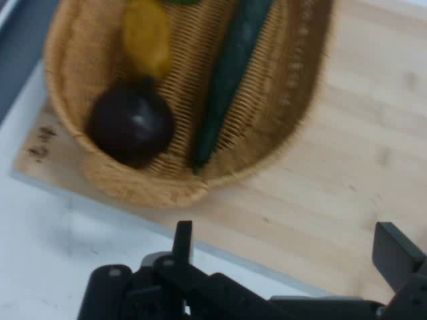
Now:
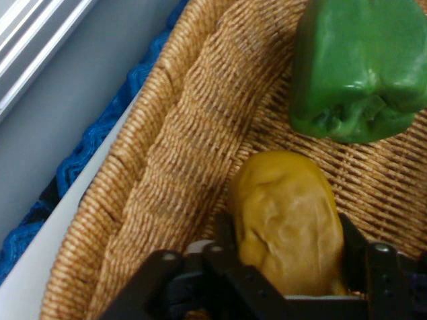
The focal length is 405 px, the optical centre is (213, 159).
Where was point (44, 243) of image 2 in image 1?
[37, 71]
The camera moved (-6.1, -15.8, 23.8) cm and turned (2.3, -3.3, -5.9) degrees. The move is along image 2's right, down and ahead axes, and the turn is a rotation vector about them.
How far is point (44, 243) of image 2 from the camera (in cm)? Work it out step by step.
In image 1: (37, 71)
Lens distortion: small
Corrected for the turn = (37, 71) rotated by (-2.3, 3.3, 5.9) degrees = (74, 74)
Shift in y = 74 - 243 = -169 px
Pixels from centre = 74 - 159 = -85 px
Depth = (focal length * move down - pixels from centre * move ahead) / shift = (405 * (-15.8) - (-85) * 23.8) / (-169) = (-6399 - (-2023)) / (-169) = -4376 / (-169) = 25.9 cm
